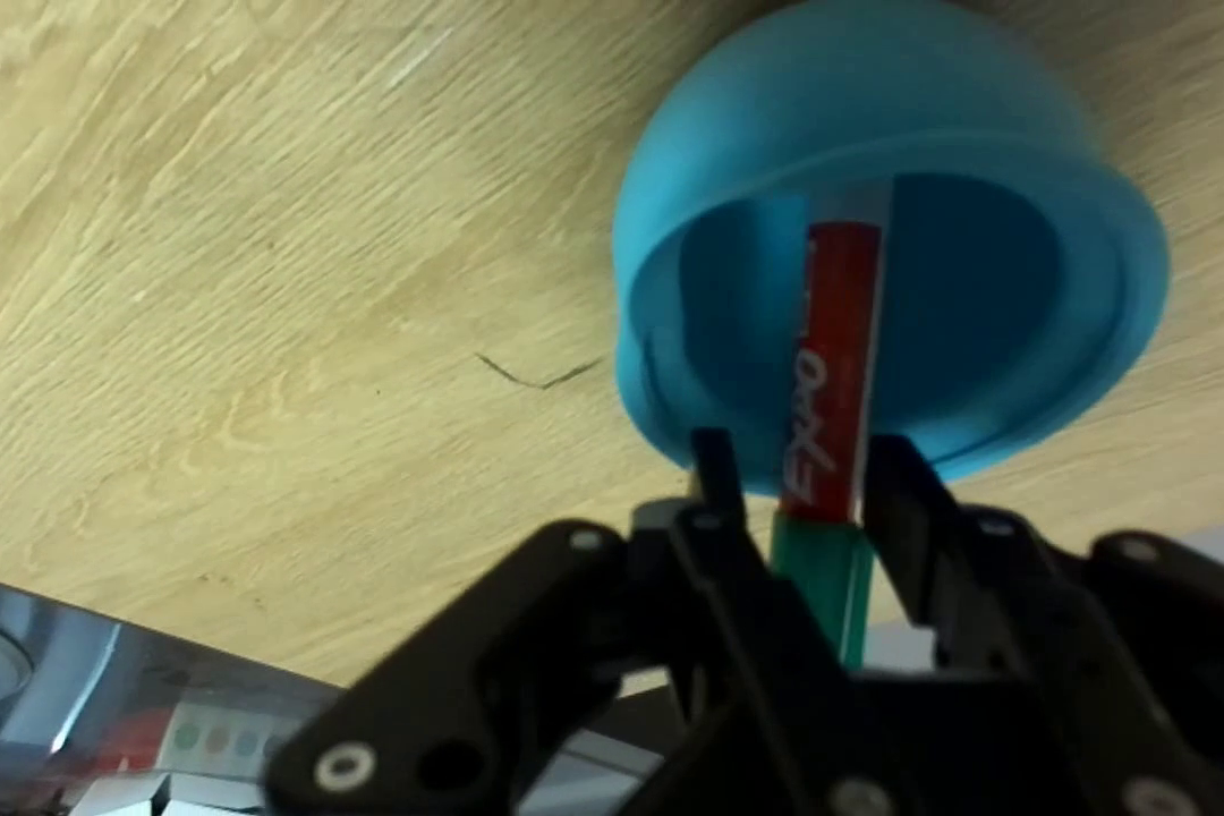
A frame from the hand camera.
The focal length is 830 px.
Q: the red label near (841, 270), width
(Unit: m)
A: About 0.014 metres, judging by the image.
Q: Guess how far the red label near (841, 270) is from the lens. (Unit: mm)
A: Looks like 161 millimetres.
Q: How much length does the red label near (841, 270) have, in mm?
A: close to 58 millimetres
